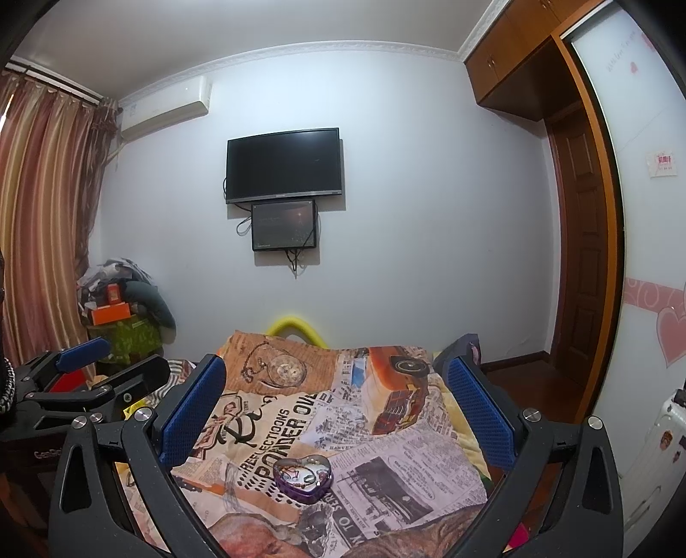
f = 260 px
Depth reading at the spot at (x=556, y=264) in centimeters? Digits only. -> 155
Need depth of the spot at (x=306, y=257) from the camera. Answer in centimeters. Digits only. -> 161
Find the depth of the spot at (x=322, y=310). Answer in centimeters. Digits only. -> 165
What's the range from the camera to the spot at (x=282, y=129) in centimeters? Digits only. -> 150
What depth does the camera see the spot at (x=489, y=125) at in centimeters? Digits only. -> 146
Distance of the spot at (x=310, y=246) from the lens in centimeters? Digits only. -> 153
Need depth of the spot at (x=155, y=108) from the camera. Answer in centimeters. Digits only. -> 132
